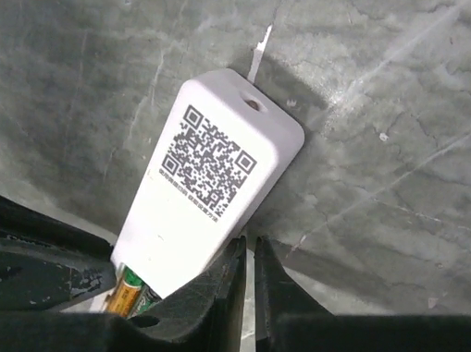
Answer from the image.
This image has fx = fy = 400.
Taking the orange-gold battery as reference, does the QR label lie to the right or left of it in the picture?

right

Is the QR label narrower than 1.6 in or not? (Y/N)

Y

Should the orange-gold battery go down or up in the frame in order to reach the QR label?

up

